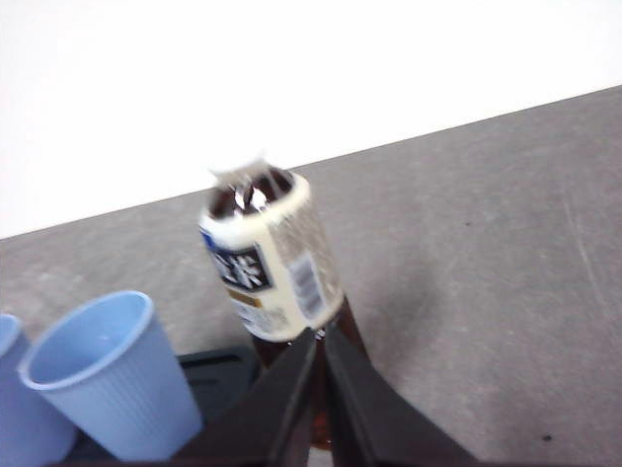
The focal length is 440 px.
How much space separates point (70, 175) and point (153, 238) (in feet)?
0.872

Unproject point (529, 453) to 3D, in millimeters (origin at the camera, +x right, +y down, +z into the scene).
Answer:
(124, 125, 252)

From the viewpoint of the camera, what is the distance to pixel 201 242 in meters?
0.604

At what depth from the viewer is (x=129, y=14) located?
0.648 metres

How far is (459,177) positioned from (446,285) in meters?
0.208

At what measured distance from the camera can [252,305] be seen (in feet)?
0.760

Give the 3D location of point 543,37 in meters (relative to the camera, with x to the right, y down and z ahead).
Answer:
(0.317, -0.268, 0.605)

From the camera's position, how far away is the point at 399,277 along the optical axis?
0.418 metres

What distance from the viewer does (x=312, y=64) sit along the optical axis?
0.659 meters

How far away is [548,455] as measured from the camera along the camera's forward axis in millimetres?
248

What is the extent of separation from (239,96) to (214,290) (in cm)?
34.3

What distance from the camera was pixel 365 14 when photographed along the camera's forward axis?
61.6cm

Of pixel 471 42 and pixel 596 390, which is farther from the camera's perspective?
pixel 471 42

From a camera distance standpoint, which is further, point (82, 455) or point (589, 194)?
point (589, 194)

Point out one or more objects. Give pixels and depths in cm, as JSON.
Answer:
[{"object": "dark bottle", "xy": [270, 270], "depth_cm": 22.4}, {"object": "cup", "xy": [113, 379], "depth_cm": 25.7}]

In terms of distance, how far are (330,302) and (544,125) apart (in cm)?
49.3

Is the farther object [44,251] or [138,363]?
[44,251]

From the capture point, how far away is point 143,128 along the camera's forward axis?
740 millimetres
